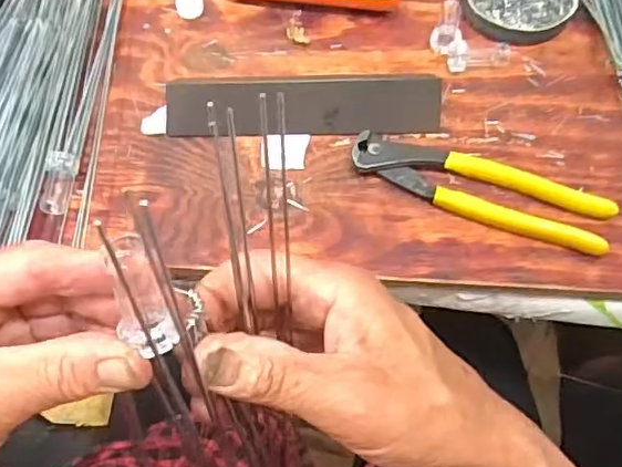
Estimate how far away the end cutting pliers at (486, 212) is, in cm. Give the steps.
Opposite edges: (353, 164), (607, 241)
True span across the view ≈ 17.4 cm
Span in pixels = √((607 - 353)² + (241 - 164)²) = 265 px
Focal length ≈ 630 px
Depth = focal length × true span / span in pixels = 630 × 17.4 / 265 = 41.4 cm
